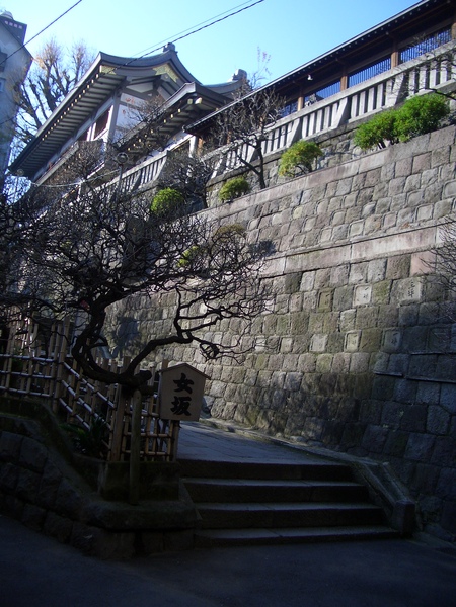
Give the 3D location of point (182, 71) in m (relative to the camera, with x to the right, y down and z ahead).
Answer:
(-2.02, -10.42, 24.36)

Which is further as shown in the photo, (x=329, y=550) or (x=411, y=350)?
(x=411, y=350)

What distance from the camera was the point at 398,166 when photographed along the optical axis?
26.9ft

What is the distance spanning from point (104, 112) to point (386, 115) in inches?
727

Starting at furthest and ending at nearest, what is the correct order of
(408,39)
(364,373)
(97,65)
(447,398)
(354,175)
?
(97,65), (408,39), (354,175), (364,373), (447,398)

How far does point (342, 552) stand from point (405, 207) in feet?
15.9

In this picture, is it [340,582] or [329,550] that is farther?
[329,550]

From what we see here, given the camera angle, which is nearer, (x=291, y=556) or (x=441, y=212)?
(x=291, y=556)

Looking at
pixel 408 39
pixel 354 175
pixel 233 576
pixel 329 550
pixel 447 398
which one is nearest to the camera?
pixel 233 576

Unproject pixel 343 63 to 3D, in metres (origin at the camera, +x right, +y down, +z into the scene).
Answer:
(3.09, -6.47, 14.61)

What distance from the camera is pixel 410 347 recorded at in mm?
6992

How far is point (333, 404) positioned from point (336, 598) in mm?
3799

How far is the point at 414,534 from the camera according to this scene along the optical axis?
595 cm

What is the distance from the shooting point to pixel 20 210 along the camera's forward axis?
8.57m

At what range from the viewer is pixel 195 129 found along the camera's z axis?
17.3 metres

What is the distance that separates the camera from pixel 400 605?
4047 mm

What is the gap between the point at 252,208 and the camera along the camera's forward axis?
1099 centimetres

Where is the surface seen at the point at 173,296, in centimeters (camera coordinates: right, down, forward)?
(-122, -15, 1227)

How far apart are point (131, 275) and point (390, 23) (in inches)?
373

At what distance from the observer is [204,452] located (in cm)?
648

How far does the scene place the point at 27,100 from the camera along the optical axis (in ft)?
98.0

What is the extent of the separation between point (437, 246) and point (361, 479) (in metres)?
3.11

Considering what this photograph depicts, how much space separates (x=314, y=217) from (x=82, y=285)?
4426 mm
